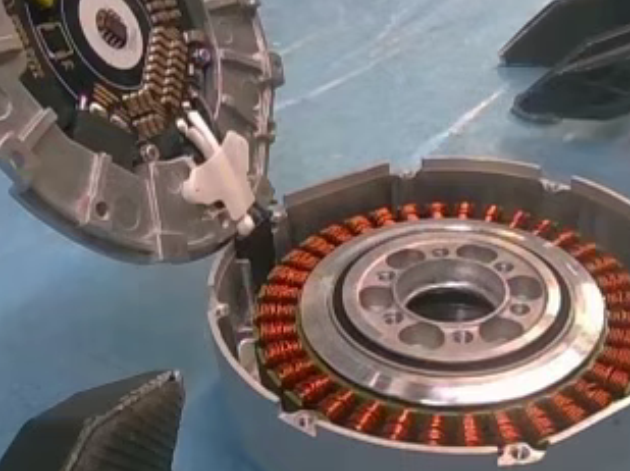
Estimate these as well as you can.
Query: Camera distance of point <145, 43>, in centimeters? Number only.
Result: 16.3
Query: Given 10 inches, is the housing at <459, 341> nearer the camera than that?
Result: yes
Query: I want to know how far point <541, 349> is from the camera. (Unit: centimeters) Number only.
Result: 14.4
